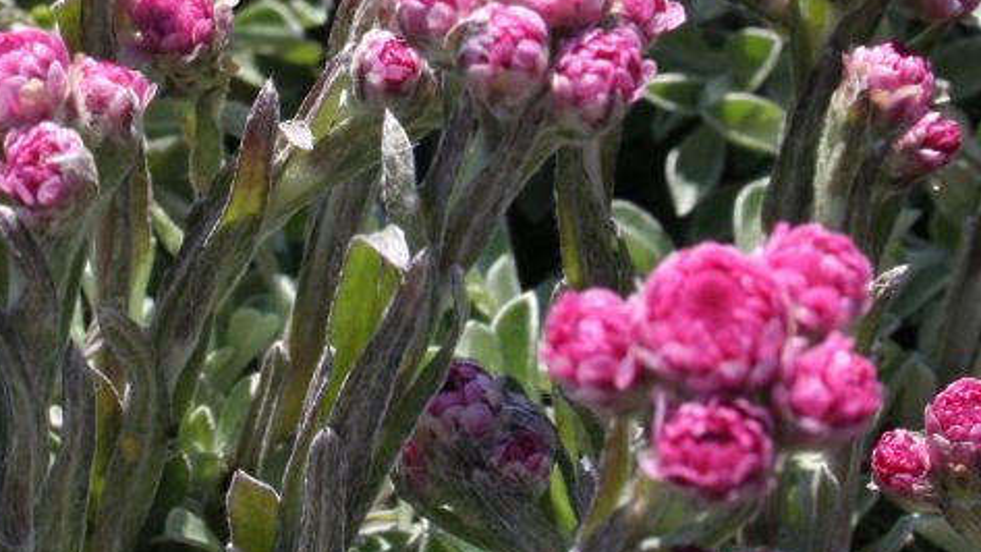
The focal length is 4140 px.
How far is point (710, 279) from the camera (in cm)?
31.0
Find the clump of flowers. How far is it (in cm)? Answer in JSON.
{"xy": [726, 357], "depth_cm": 30.8}
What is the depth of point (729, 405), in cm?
31.0
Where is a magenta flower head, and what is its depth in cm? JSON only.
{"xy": [714, 322], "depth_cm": 30.9}
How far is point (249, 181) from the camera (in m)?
0.380
